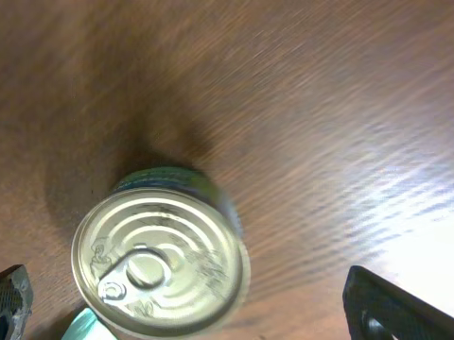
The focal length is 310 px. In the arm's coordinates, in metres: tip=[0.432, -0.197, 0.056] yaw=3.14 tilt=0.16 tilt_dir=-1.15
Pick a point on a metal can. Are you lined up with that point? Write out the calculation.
Metal can: at (161, 270)
Spot straight below the gripper: (194, 233)
Offset right in the image ≈ -0.014 m
Offset up in the image ≈ -0.018 m
Image right, in the arm's axes = (cos(yaw), sin(yaw)) = (cos(3.14), sin(3.14)) = (-1.000, 0.002)
Image up, in the arm's axes = (-sin(yaw), cos(yaw)) = (-0.002, -1.000)
Move = offset right × image right + offset up × image up = -0.014 × (-1.000, 0.002) + (-0.018) × (-0.002, -1.000) = (0.014, 0.018) m
Target = tip + move = (0.432, -0.197) + (0.014, 0.018) = (0.446, -0.179) m
Distance to move = √(0.014² + 0.018²) = 0.023 m
Lined up (within 0.02 m)? 0.023 ≥ 0.02, so no
